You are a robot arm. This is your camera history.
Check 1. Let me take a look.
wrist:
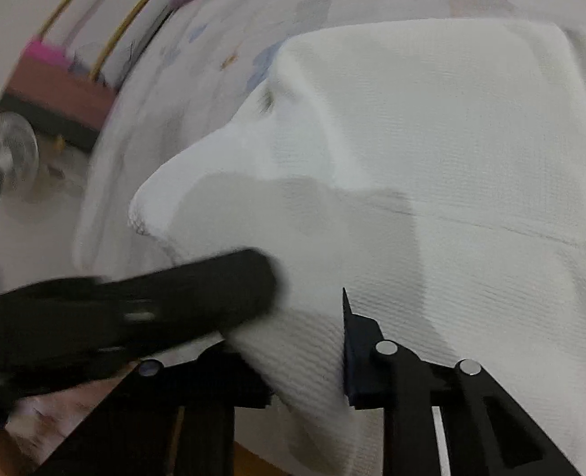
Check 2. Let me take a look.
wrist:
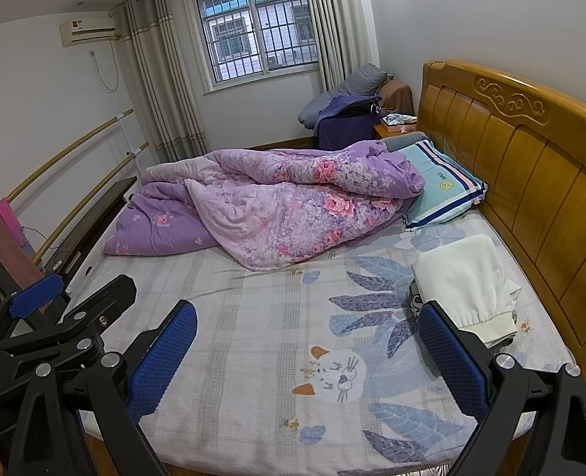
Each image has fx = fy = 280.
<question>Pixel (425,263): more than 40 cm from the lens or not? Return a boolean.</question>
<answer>True</answer>
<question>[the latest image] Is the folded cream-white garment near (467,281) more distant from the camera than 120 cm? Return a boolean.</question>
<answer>False</answer>
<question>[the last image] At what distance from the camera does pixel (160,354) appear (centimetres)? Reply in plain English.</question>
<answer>About 9.4 cm from the camera.</answer>
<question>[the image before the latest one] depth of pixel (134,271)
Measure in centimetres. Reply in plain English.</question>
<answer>Somewhere near 37.5 cm.</answer>
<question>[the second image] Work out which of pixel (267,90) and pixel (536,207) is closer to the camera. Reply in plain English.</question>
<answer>Looks like pixel (536,207).</answer>
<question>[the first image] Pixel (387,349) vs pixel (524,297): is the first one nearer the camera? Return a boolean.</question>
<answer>True</answer>
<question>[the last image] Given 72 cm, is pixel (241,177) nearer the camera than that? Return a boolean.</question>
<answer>False</answer>
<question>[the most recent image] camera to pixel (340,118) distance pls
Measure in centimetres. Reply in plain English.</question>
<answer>Pixel (340,118) sits about 214.5 cm away.</answer>
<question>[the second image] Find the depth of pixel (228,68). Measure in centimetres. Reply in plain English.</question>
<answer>The depth is 295.5 cm.</answer>
